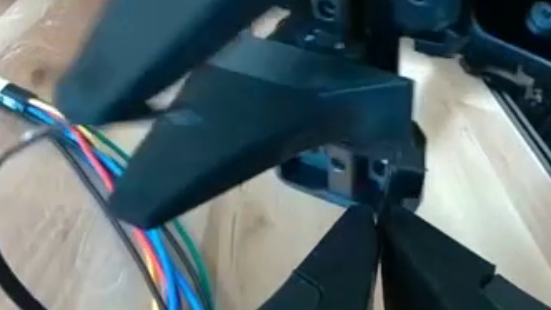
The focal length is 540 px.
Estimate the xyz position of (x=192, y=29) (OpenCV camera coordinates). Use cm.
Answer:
(-1.4, -2.1, 9.2)

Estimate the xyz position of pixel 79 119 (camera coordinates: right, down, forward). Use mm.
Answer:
(-31, -6, 87)

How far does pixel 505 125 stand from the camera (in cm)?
41.8

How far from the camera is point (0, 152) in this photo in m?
0.23

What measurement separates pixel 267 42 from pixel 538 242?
0.746 ft

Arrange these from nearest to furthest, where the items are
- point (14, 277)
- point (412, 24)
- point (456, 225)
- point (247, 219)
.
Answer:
point (412, 24)
point (14, 277)
point (247, 219)
point (456, 225)

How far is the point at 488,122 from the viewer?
1.358 feet

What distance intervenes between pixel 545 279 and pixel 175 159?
0.765ft

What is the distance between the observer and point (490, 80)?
494 millimetres

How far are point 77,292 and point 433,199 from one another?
0.19m

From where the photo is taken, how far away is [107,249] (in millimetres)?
203

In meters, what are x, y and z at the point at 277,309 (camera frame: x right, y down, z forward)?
(0.000, 0.018, 0.064)

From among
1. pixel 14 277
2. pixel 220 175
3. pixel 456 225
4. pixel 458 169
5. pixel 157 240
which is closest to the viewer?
pixel 220 175

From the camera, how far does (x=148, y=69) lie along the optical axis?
0.09 m

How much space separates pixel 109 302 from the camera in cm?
18.5

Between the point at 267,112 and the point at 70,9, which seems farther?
the point at 70,9

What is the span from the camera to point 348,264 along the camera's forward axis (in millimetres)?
76

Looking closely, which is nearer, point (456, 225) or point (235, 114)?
point (235, 114)

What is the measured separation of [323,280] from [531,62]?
9.5 cm

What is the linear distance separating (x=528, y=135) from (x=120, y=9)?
39.6 cm

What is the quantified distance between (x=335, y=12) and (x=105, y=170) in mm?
134

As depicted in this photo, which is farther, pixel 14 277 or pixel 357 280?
pixel 14 277

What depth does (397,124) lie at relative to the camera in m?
0.14
